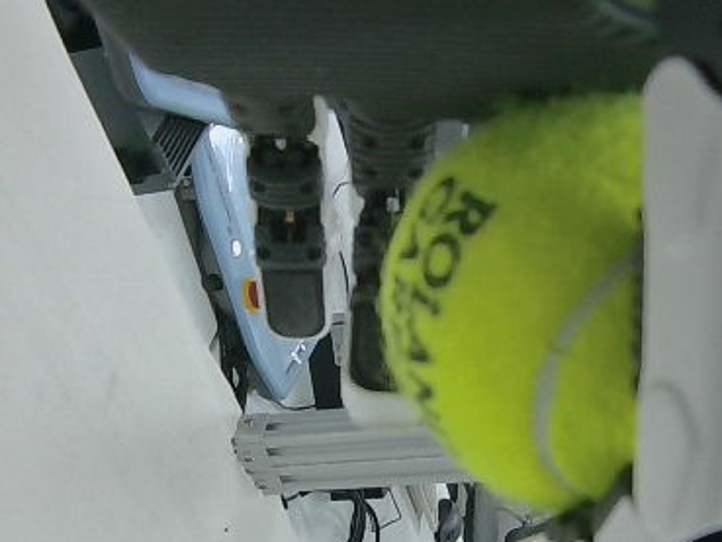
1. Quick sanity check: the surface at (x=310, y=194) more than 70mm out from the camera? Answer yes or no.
Yes
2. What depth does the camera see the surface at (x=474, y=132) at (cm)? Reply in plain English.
Along the camera's viewing axis, the surface at (x=474, y=132) is 10.4cm out.
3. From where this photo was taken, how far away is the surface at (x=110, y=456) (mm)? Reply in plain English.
The depth of the surface at (x=110, y=456) is 508mm.
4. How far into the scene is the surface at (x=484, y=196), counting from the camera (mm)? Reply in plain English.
The surface at (x=484, y=196) has a depth from the camera of 101mm.
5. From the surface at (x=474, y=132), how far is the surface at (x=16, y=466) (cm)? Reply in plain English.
The actual distance between the surface at (x=474, y=132) and the surface at (x=16, y=466) is close to 38.3cm.
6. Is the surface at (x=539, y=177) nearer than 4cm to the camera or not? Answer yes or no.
No
